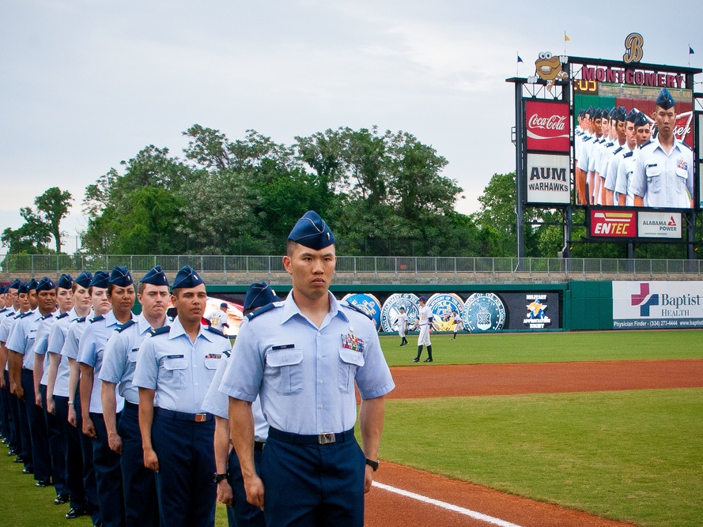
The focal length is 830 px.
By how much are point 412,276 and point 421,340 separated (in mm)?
18941

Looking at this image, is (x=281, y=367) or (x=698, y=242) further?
(x=698, y=242)

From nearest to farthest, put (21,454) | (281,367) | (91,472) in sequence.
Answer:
1. (281,367)
2. (91,472)
3. (21,454)

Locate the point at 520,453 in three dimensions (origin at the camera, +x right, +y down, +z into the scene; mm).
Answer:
(2254, 2539, 10993)

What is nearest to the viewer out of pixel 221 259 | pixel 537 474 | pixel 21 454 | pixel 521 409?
pixel 537 474

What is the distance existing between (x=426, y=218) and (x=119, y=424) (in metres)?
57.3

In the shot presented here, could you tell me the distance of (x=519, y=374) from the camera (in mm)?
22375

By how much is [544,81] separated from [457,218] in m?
22.1

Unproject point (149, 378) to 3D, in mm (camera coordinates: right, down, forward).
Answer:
(-1404, 798, 5755)

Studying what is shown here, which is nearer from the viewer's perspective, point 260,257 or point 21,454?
point 21,454

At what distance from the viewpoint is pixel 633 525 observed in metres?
7.50

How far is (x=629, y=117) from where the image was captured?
158ft

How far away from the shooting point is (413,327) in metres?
44.5

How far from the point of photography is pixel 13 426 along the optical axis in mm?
12298

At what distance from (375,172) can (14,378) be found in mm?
56307

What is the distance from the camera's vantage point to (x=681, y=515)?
778 cm

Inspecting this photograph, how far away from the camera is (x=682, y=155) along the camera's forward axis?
49652 mm

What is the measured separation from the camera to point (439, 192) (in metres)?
63.5

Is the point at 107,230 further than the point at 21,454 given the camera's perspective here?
Yes

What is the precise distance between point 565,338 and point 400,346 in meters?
9.63

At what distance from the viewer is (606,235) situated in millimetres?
48263

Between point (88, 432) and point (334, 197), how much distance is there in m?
58.9

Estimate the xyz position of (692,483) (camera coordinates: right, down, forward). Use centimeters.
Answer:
(378, 244, 915)
